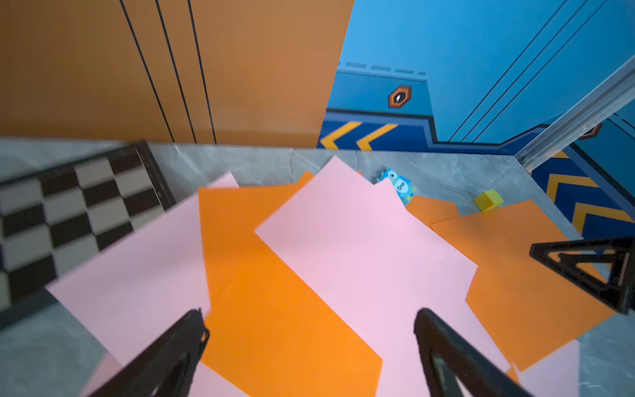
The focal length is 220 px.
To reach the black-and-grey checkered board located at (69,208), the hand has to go left.
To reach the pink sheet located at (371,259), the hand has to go right.
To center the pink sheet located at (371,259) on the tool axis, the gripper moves 9.4 cm right and 14.8 cm down.
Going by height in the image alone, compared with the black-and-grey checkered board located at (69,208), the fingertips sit lower.
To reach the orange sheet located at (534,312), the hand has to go right.
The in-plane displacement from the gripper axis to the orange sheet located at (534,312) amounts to 35.0 cm right and 22.0 cm down.
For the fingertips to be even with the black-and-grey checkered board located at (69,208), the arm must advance 16.4 cm.
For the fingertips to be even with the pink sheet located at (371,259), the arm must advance 19.9 cm.
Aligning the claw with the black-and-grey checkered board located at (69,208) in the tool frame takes 28.3 cm left and 4.3 cm down.
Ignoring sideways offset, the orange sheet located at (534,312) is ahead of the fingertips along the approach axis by 16.9 cm.
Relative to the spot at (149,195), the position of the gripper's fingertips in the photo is lower.
